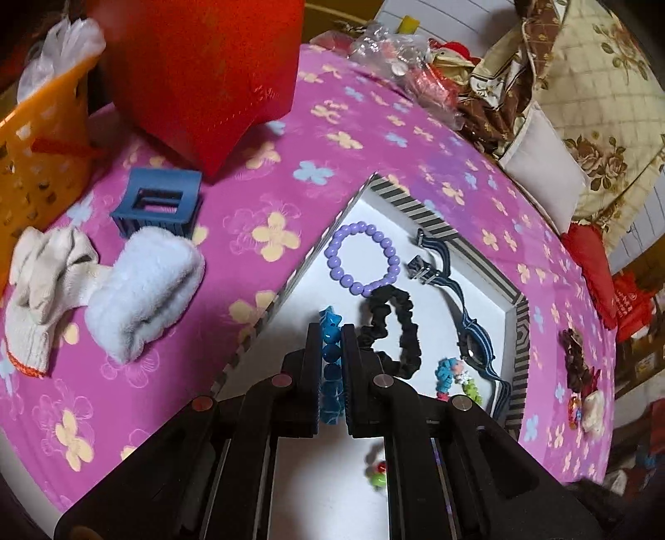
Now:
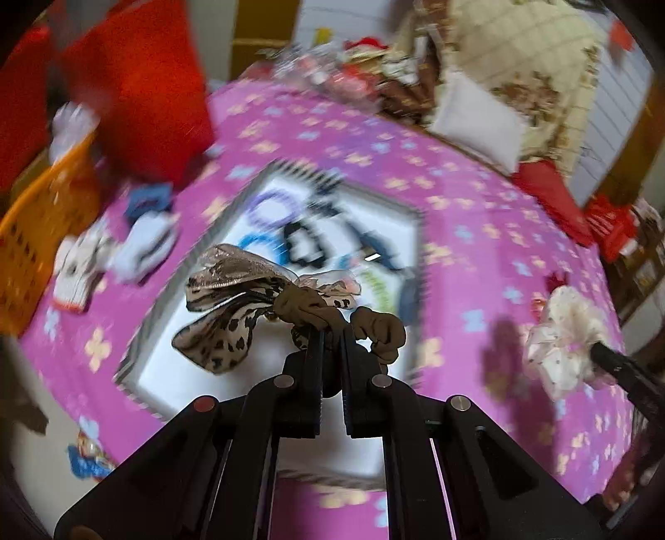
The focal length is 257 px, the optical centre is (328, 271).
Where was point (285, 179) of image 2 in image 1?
[379, 206]
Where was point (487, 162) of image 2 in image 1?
[544, 214]
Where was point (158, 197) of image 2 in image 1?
[177, 194]
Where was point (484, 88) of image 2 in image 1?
[560, 136]
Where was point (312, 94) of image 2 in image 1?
[392, 86]
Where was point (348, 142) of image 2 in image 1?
[438, 164]
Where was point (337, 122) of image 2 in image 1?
[422, 130]
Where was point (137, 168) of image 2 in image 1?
[153, 129]
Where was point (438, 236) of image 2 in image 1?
hidden
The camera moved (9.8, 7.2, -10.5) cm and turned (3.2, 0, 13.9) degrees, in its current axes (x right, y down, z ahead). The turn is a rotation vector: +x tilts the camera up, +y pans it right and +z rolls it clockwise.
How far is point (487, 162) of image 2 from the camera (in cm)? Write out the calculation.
Same point in image 1: (544, 214)
Lens distortion: too large to triangulate
Estimated depth ~ 77.3 cm
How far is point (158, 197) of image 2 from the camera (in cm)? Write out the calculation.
Same point in image 1: (177, 194)
Lens distortion: too large to triangulate
Estimated depth ~ 26.1 cm
